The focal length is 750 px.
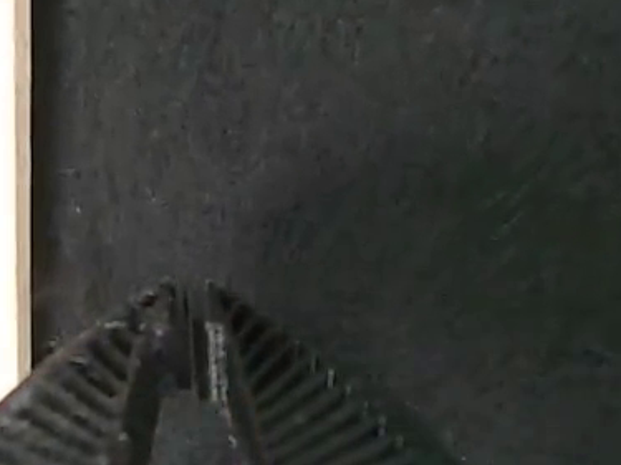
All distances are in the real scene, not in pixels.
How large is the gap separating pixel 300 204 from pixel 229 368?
3.4 cm

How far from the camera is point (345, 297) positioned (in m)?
0.14

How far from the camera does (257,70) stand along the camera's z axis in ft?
0.42

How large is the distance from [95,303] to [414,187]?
6.1 centimetres

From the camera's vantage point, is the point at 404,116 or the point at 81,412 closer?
the point at 81,412

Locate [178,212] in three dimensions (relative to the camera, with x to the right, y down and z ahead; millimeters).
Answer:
(-24, -4, 132)

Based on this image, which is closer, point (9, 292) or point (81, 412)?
point (81, 412)

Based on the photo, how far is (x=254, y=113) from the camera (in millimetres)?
129

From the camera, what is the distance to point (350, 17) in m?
0.13

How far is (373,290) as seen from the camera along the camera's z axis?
139 mm

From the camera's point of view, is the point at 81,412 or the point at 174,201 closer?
the point at 81,412

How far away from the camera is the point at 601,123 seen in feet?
0.44

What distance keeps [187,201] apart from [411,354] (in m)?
0.05

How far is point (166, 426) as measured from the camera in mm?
143

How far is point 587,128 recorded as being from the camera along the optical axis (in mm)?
134

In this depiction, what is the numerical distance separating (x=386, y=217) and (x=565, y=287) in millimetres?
35

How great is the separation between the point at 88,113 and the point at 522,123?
75mm

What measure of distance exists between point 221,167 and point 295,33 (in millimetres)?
26

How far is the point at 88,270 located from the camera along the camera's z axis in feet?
0.44

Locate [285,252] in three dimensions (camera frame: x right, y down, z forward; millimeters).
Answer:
(-4, 4, 136)

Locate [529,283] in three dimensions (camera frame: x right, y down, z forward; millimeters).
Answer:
(39, 9, 141)
